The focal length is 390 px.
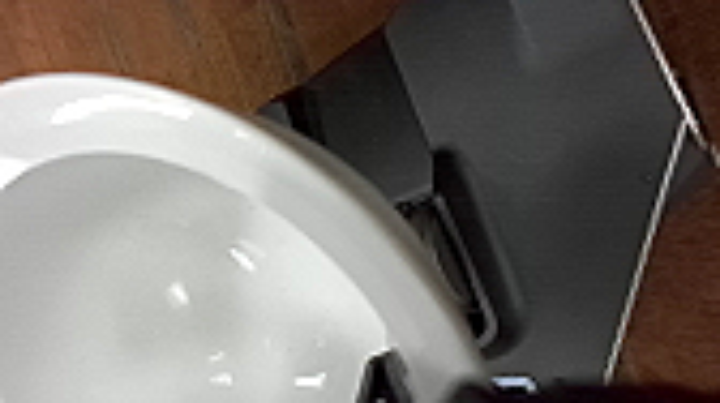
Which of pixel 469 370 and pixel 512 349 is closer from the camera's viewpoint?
pixel 469 370

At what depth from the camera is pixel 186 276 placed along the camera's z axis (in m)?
0.161

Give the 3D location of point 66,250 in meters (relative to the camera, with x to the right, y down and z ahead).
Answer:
(-0.115, 0.019, 0.152)

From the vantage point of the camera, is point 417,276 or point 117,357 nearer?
point 417,276

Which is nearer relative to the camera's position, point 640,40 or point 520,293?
point 640,40

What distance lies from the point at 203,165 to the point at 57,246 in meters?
0.089

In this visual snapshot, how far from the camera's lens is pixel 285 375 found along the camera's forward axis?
0.542ft

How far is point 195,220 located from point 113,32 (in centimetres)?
129.9

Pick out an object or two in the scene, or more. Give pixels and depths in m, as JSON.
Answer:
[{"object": "white bowl", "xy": [160, 259], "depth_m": 0.158}]

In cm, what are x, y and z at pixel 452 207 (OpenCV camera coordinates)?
(10.0, 0.7, 41.8)

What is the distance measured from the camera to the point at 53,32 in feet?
4.253

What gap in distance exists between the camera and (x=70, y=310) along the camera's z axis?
0.155 m

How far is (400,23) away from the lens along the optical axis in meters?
0.454

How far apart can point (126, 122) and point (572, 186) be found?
38.8 cm

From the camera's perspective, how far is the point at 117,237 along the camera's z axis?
0.153m

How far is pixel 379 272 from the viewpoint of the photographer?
11.0 cm

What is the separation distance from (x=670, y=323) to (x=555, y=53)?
54.6 centimetres

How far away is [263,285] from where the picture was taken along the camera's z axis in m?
0.162
